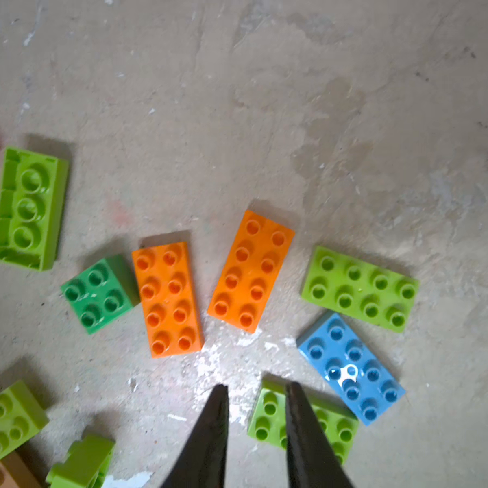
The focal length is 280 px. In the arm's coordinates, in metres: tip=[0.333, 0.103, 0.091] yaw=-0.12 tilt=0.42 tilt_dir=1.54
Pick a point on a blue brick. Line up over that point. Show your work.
Blue brick: pixel (351, 369)
Where the gripper would land: (261, 320)
Offset right in the picture ≈ 0.056 m
Offset up in the picture ≈ -0.025 m
Picture right, in the arm's axes = (cos(yaw), sin(yaw)) = (cos(-0.12), sin(-0.12)) = (0.993, -0.120)
Picture up, in the arm's axes = (-sin(yaw), cos(yaw)) = (0.120, 0.993)
Move = offset right × picture right + offset up × picture up = 0.056 × (0.993, -0.120) + (-0.025) × (0.120, 0.993) = (0.053, -0.032) m
Goal = tip + move = (0.333, 0.103) + (0.053, -0.032) = (0.386, 0.071) m
Length of the move = √(0.053² + (-0.032)²) = 0.062 m
Already lined up (within 0.02 m)? 0.062 ≥ 0.02, so no
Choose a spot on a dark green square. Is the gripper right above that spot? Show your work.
Dark green square: pixel (99, 296)
Where the gripper would land: (261, 320)
Offset right in the picture ≈ -0.093 m
Offset up in the picture ≈ 0.018 m
Picture right, in the arm's axes = (cos(yaw), sin(yaw)) = (cos(-0.12), sin(-0.12)) = (0.993, -0.120)
Picture up, in the arm's axes = (-sin(yaw), cos(yaw)) = (0.120, 0.993)
Move = offset right × picture right + offset up × picture up = -0.093 × (0.993, -0.120) + 0.018 × (0.120, 0.993) = (-0.090, 0.029) m
Goal = tip + move = (0.333, 0.103) + (-0.090, 0.029) = (0.243, 0.132) m
Length of the move = √((-0.090)² + 0.029²) = 0.095 m
Lined up (within 0.02 m)? 0.095 ≥ 0.02, so no
